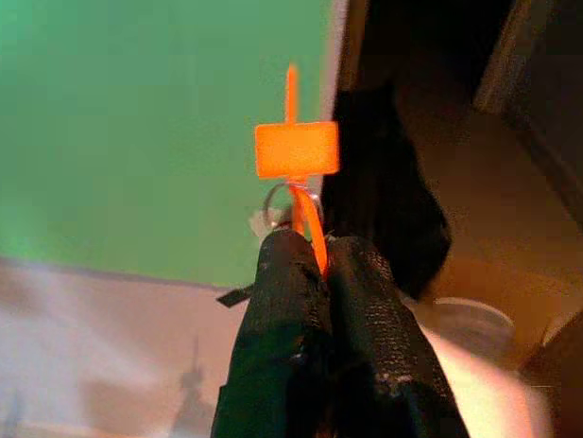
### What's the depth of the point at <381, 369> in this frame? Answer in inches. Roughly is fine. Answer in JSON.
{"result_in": 2}

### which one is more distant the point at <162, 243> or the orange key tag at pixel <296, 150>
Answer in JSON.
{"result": "point at <162, 243>"}

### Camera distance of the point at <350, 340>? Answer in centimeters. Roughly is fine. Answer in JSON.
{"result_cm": 6}

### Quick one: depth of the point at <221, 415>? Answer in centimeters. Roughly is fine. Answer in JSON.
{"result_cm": 6}

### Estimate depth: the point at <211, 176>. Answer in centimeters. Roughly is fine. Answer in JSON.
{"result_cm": 24}

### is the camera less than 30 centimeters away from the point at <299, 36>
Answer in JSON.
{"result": true}

